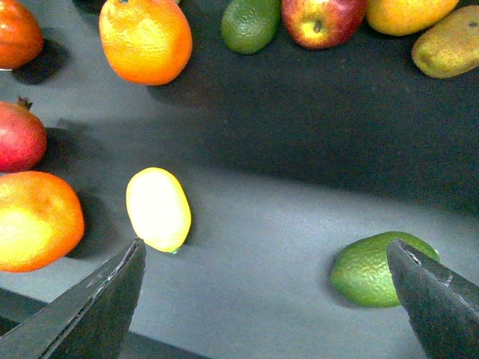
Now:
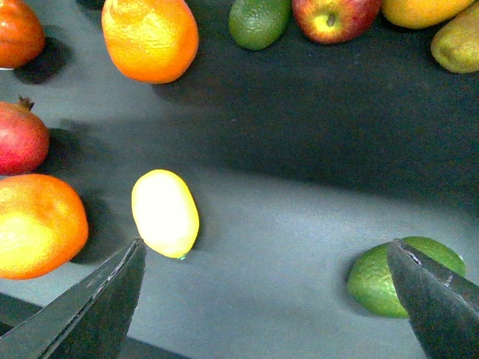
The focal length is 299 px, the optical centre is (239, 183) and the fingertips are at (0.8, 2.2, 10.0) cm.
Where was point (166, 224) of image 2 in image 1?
[159, 219]
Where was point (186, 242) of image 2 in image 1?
[178, 237]
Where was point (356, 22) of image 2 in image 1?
[341, 29]
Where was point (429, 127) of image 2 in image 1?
[410, 129]
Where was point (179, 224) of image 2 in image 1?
[172, 219]
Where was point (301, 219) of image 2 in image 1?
[288, 216]
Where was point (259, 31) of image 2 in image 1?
[249, 36]
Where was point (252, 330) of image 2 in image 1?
[241, 321]
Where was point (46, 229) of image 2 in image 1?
[44, 224]
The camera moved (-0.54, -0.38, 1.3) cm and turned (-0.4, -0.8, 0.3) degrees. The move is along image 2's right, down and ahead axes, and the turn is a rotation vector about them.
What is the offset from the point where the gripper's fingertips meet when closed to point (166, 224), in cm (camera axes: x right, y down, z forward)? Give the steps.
Match in image 1: (159, 219)
Lens distortion: small
With the camera's turn undone = (159, 219) rotated by (0.4, 0.8, -0.3) degrees = (164, 217)
Parallax in y = 217 - 224 = -7 px, too small to triangulate
Depth by eye ~ 24.5 cm
Right of the camera = (x - centre x) * depth / focal length = (166 - 239) * 24.5 / 299 = -6.0 cm
Down from the camera = (y - centre y) * depth / focal length = (224 - 183) * 24.5 / 299 = 3.4 cm
Offset = (right, down, depth) - fingertips = (-6.0, 3.4, 24.5) - (0.8, 2.2, 10.0) = (-6.8, 1.2, 14.5) cm
Between the fingers? no
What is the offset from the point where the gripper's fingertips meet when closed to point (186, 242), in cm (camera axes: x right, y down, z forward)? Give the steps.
Match in image 1: (178, 237)
Lens distortion: small
With the camera's turn undone = (178, 237) rotated by (0.4, 0.8, -0.3) degrees = (183, 235)
Parallax in y = 235 - 242 = -7 px, too small to triangulate
Depth by eye ~ 25.4 cm
Right of the camera = (x - centre x) * depth / focal length = (186 - 239) * 25.4 / 299 = -4.5 cm
Down from the camera = (y - centre y) * depth / focal length = (242 - 183) * 25.4 / 299 = 5.0 cm
Offset = (right, down, depth) - fingertips = (-4.5, 5.0, 25.4) - (0.8, 2.2, 10.0) = (-5.3, 2.8, 15.4) cm
Between the fingers? no
